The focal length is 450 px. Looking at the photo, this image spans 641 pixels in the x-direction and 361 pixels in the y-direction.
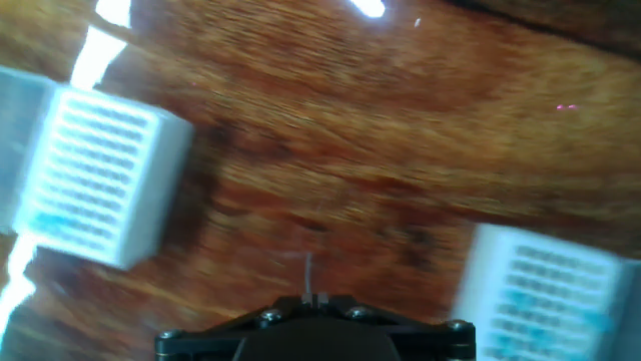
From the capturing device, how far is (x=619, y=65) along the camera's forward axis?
368 millimetres

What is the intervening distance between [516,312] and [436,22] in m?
0.232

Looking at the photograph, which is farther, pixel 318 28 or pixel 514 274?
pixel 318 28

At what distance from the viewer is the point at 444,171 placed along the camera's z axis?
37.4cm

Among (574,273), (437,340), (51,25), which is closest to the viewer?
(437,340)

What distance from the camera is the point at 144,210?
341 mm

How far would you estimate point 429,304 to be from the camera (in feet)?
1.230

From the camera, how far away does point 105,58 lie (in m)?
0.383

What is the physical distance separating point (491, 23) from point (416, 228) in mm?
178

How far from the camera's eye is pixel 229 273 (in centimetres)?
38.0

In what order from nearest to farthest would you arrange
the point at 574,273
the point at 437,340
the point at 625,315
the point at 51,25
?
the point at 437,340 < the point at 574,273 < the point at 625,315 < the point at 51,25

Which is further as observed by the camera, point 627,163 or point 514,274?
point 627,163

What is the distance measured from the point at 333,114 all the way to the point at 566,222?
0.209m

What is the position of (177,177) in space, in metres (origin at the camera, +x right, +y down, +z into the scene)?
(-0.123, 0.001, 0.382)

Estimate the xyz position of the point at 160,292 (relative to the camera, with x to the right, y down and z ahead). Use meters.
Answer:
(-0.137, 0.097, 0.382)

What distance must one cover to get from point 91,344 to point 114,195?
14.9 centimetres

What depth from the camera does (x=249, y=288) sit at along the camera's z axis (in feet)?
1.246

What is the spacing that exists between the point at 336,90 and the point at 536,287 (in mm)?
211

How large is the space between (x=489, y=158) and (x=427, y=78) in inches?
3.28

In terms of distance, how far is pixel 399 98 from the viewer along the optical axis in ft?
1.230

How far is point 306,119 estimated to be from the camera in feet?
1.239

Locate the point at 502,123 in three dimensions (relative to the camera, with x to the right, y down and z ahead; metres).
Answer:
(0.146, -0.043, 0.372)

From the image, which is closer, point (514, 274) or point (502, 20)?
point (514, 274)
